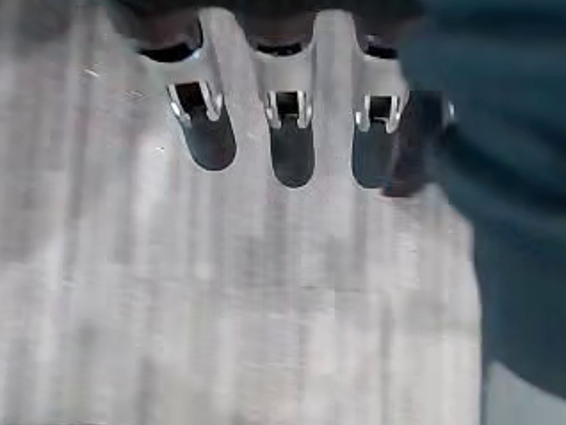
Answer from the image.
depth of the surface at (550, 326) Approximately 51 millimeters.
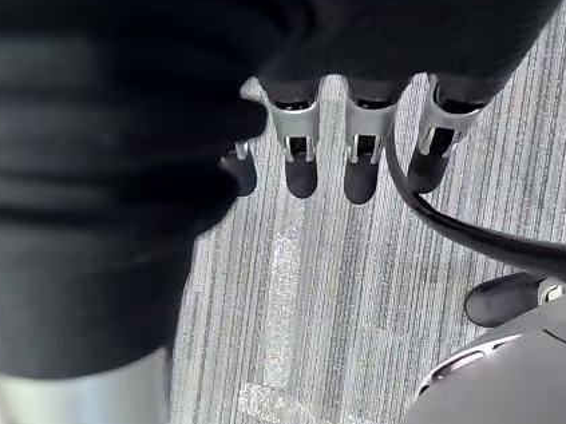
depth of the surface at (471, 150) Approximately 579 millimeters.
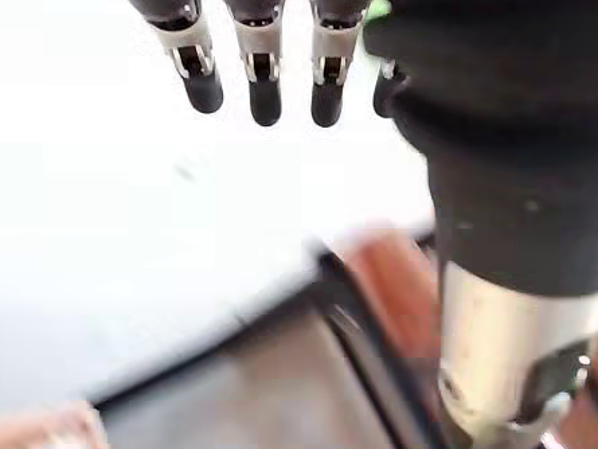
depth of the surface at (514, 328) Approximately 69 millimeters.
